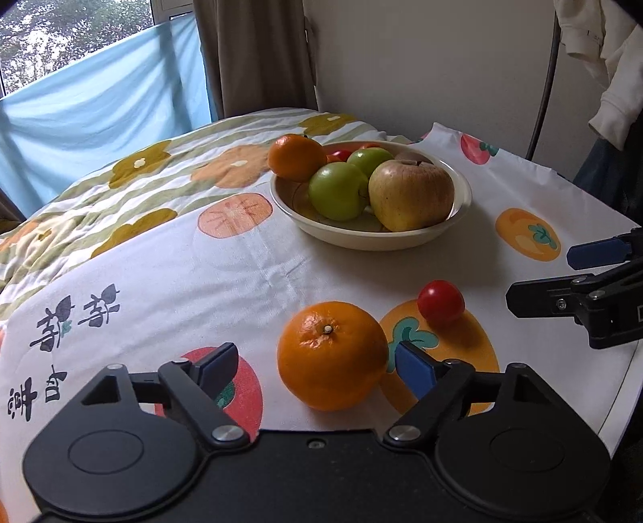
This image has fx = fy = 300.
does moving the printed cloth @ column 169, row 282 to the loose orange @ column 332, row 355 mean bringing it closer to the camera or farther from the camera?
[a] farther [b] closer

b

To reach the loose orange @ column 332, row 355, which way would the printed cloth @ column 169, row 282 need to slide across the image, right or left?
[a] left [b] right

b

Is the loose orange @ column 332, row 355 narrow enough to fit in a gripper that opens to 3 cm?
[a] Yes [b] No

b

